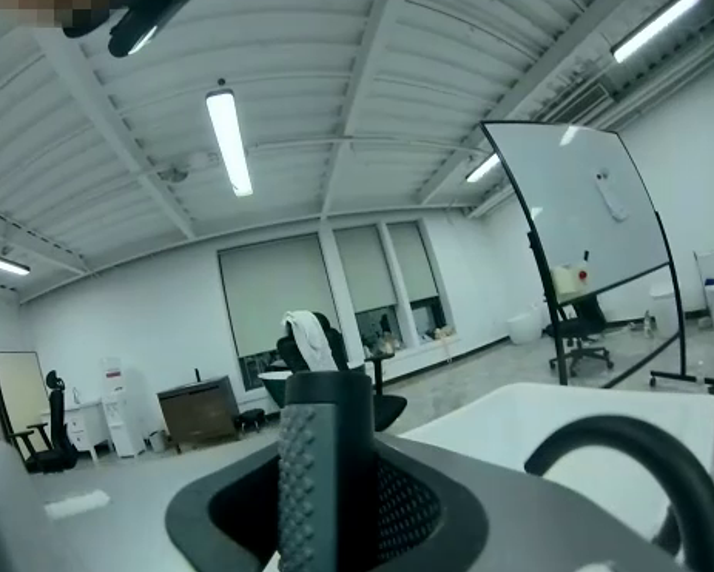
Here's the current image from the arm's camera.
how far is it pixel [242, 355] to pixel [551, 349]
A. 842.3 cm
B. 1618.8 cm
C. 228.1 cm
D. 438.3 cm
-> D
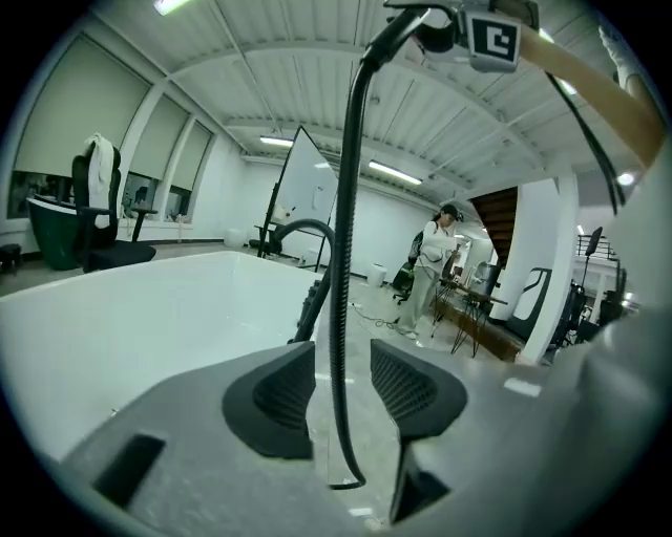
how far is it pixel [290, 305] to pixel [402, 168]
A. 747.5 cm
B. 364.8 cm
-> B
